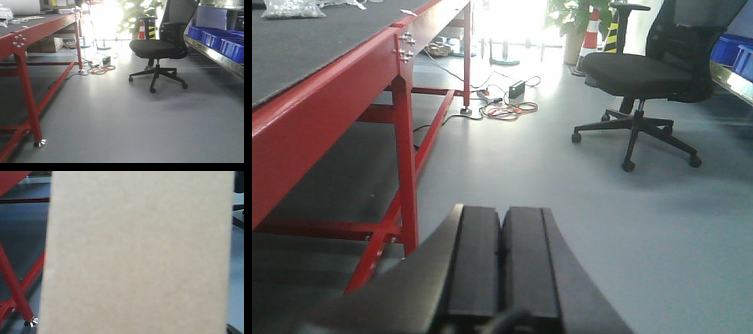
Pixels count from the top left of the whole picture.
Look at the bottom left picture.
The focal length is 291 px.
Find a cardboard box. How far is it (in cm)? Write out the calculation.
Position in the image: (137, 275)
Opposite edges: (44, 270), (228, 279)
Size in pixels = sqrt((228 - 44)^2 + (279 - 270)^2) = 184 px
True size: about 4.8 cm
Distance = focal length * true size / size in pixels = 291 * 4.8 / 184 = 7.6 cm
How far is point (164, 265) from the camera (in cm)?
7.7
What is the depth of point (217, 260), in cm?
7.7
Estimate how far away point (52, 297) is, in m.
0.076
